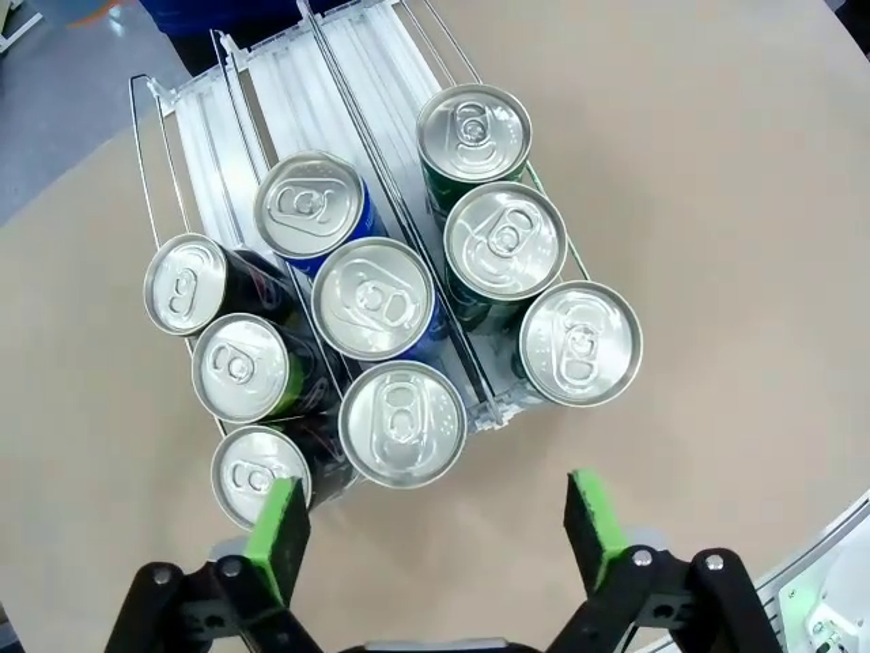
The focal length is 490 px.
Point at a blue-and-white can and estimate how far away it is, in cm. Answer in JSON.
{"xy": [375, 305], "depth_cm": 20.0}
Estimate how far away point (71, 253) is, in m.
0.365
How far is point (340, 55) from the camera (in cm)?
36.5
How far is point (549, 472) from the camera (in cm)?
32.5
